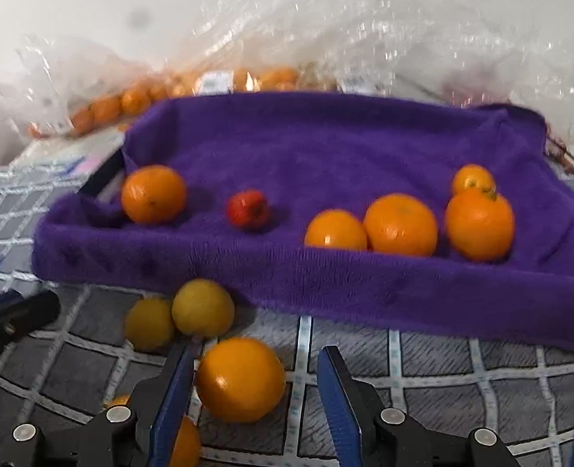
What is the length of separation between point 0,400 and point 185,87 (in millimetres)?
380

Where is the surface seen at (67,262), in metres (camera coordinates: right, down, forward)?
(-0.127, 0.014, 0.158)

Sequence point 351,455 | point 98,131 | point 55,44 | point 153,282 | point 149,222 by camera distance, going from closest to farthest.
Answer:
point 351,455, point 153,282, point 149,222, point 55,44, point 98,131

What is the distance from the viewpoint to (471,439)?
60 millimetres

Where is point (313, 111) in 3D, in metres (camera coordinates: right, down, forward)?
(0.026, -0.112, 0.282)

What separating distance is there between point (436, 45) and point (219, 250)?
28.7 centimetres

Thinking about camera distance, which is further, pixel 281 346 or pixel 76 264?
pixel 76 264

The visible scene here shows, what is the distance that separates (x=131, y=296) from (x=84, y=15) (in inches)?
19.27

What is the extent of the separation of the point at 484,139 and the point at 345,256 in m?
0.210

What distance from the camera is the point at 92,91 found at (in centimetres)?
31.3

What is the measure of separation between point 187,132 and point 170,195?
0.398 ft

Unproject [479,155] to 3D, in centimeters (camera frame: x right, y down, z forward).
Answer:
(16.3, -7.0, 23.5)

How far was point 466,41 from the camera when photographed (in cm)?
23.6

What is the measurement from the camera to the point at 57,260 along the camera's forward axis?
0.158m

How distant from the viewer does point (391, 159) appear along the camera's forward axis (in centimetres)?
24.2

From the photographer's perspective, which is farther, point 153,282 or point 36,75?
point 36,75

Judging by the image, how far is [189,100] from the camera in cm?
29.2

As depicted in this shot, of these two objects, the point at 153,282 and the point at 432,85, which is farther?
the point at 432,85

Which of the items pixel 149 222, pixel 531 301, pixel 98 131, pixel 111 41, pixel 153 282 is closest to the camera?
pixel 531 301

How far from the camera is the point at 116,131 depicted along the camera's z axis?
338mm

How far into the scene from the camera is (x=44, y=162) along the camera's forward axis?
30.1cm

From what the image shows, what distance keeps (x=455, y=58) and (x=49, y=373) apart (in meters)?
0.399

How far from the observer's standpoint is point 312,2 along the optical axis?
1.023 feet
